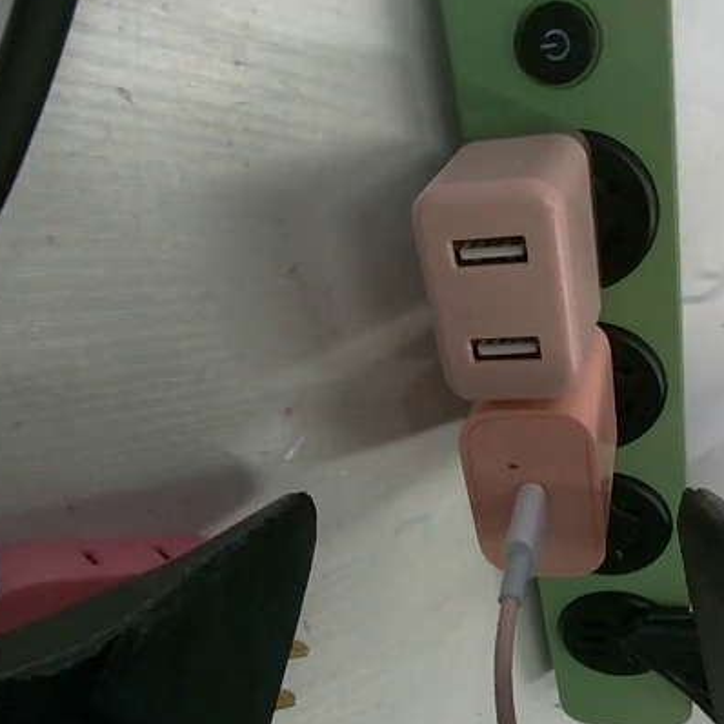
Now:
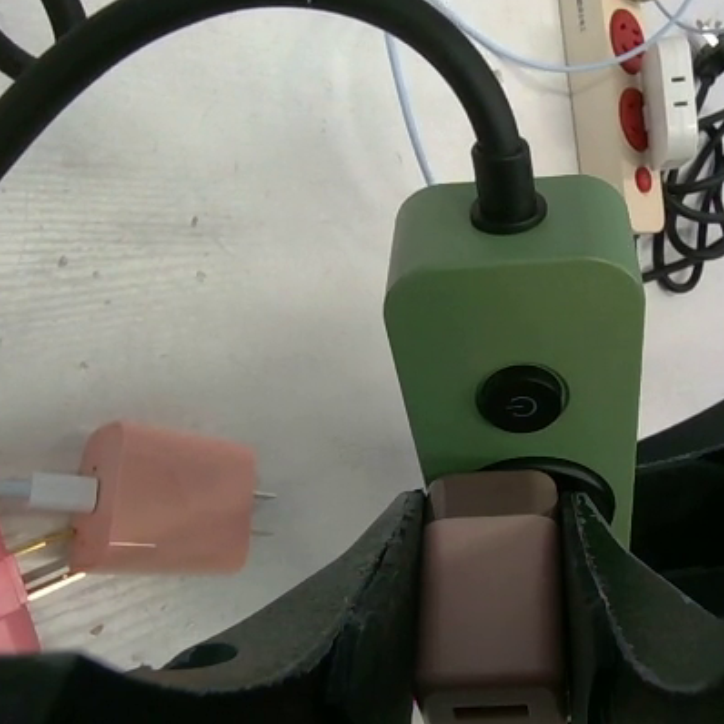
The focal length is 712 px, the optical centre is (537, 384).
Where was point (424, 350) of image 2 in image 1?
moved
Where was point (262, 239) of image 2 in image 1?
hidden
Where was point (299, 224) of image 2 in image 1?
hidden
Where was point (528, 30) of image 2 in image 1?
out of view
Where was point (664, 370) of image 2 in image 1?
out of view
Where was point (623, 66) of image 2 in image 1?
out of view
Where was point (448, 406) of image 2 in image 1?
moved
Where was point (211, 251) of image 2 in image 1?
hidden
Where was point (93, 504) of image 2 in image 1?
hidden
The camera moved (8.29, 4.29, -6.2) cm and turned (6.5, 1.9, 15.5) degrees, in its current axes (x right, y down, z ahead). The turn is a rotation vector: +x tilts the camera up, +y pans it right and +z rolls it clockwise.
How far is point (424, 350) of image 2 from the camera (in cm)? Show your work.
Match in image 1: it moved, so can't triangulate
Depth by eye ≈ 12.4 cm
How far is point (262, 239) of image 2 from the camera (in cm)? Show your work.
Match in image 1: hidden, so can't triangulate
Depth by eye ≈ 26.0 cm
